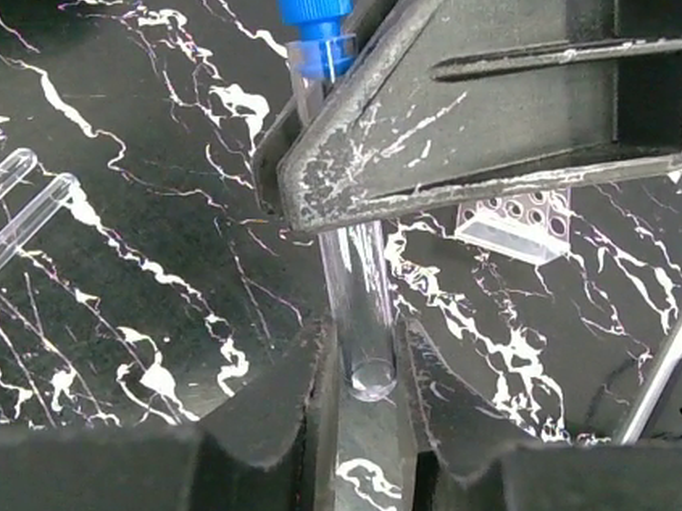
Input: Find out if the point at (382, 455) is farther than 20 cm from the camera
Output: Yes.
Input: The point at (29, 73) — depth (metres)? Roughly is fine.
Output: 0.39 m.
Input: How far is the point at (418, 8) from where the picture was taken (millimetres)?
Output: Estimated at 105 mm.
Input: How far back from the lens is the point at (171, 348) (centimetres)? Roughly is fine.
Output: I'd say 36 cm.
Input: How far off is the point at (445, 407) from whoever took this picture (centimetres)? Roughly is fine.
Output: 9 cm, roughly.
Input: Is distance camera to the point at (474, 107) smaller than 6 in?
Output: Yes.
